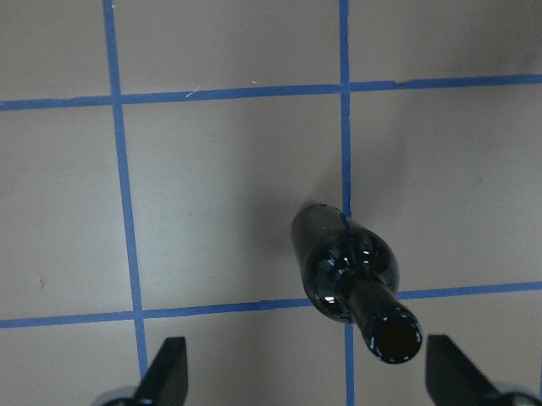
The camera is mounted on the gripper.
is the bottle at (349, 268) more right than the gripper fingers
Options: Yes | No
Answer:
Yes
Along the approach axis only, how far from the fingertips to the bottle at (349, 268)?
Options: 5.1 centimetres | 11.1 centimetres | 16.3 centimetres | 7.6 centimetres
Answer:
11.1 centimetres
